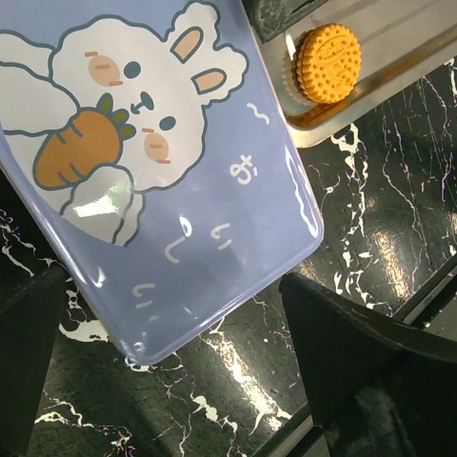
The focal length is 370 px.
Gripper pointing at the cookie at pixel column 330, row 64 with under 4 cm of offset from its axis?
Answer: nope
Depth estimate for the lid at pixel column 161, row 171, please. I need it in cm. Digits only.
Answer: 15.3
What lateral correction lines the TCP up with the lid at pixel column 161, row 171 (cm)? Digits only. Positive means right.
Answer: -0.6
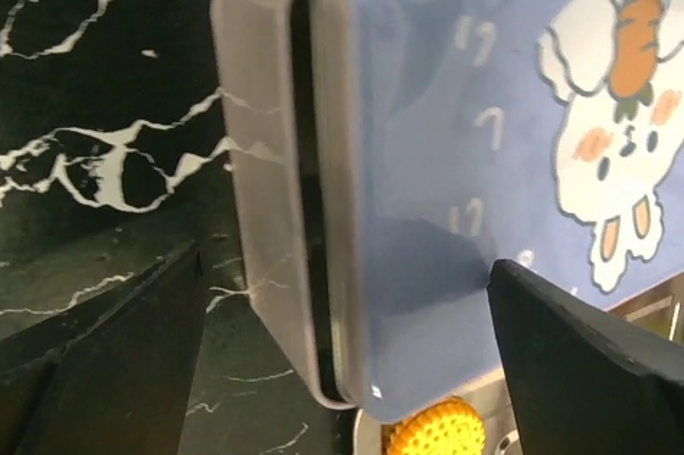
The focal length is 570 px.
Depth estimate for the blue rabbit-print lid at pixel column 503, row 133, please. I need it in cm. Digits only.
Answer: 13.7
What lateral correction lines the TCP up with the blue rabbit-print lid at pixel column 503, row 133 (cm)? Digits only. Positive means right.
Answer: 3.9
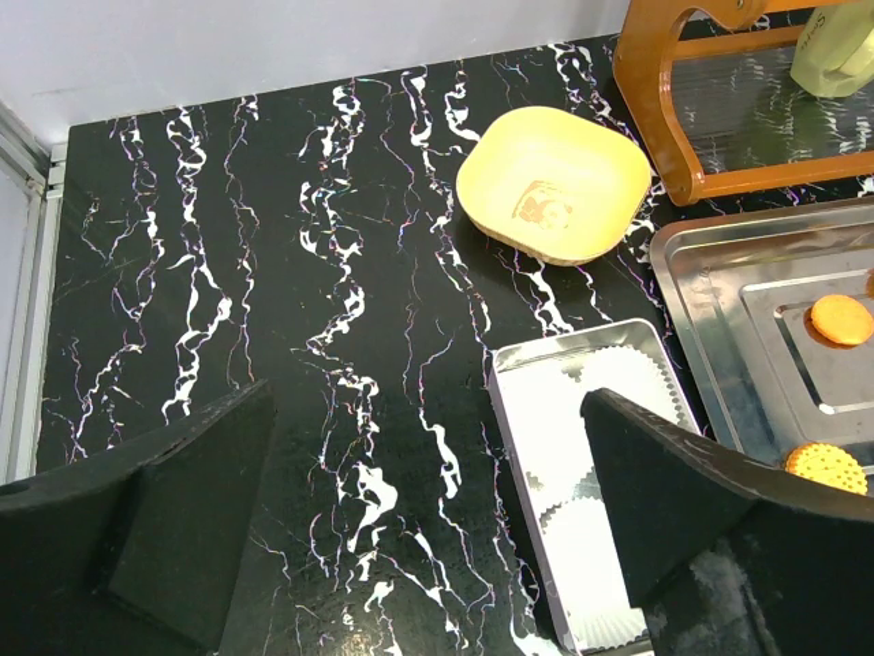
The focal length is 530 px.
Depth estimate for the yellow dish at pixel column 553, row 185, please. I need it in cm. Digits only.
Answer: 47.2
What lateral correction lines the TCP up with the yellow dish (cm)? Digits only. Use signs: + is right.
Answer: 10.2
